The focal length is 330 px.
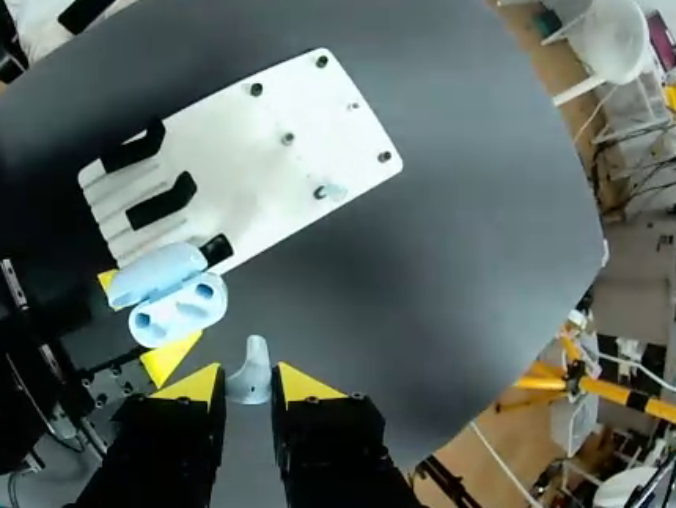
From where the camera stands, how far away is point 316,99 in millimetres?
315

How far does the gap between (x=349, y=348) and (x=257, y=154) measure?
0.211 m

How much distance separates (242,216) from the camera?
29.3cm

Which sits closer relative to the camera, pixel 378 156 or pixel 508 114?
pixel 378 156

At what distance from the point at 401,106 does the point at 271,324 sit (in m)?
0.277

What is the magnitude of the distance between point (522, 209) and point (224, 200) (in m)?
0.382

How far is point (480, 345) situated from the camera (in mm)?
384

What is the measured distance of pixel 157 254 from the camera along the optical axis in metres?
0.124

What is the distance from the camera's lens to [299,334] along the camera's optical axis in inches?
12.38

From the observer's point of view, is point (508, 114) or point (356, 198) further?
point (508, 114)

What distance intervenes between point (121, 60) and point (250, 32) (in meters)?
0.148

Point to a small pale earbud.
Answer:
(252, 365)

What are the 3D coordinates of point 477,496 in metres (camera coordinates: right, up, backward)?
(0.946, -1.419, -1.490)

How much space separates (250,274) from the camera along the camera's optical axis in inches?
11.83

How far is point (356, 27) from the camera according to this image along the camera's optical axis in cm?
34.0

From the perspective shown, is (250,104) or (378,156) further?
(378,156)

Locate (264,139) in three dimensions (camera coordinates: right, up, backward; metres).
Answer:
(-0.066, 0.110, -0.299)

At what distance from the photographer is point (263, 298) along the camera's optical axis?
0.304m
